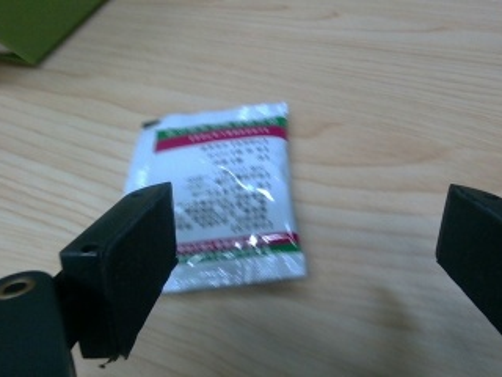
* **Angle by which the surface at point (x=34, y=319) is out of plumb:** 56°
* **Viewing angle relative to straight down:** 34°
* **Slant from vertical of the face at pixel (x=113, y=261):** 5°
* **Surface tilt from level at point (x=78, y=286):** 51°
